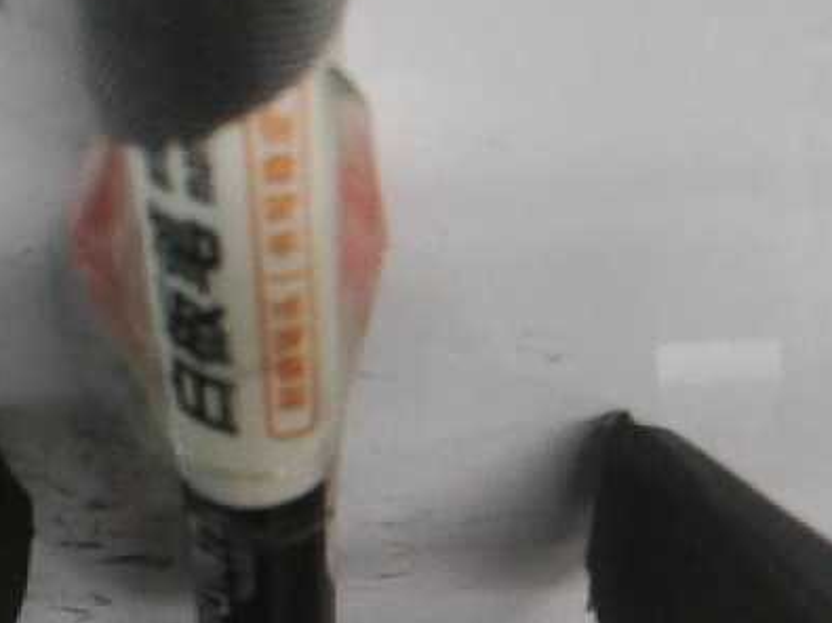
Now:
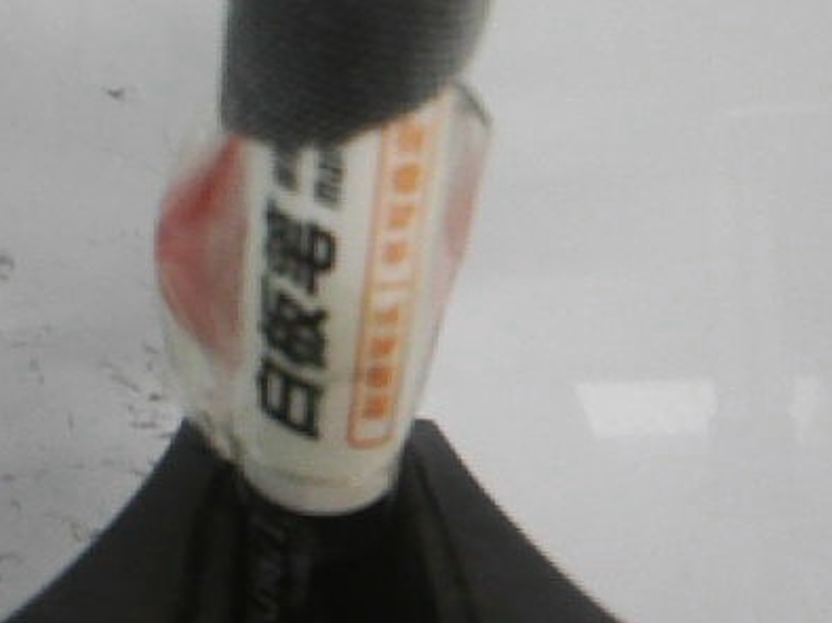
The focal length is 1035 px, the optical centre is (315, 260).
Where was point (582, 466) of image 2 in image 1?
hidden
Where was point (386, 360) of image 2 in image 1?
moved
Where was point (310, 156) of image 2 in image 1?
moved
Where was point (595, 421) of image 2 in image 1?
hidden
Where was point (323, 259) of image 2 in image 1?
moved
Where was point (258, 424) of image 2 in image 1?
moved
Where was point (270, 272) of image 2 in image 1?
moved
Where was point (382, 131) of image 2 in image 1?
moved
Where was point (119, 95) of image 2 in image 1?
[5, 6]
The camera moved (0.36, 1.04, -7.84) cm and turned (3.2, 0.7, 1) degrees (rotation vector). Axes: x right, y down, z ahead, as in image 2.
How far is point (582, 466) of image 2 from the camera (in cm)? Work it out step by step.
Match in image 1: hidden, so can't triangulate
Depth ≈ 21.9 cm
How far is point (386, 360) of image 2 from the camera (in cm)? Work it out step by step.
Match in image 1: it moved, so can't triangulate
Depth ≈ 9.0 cm
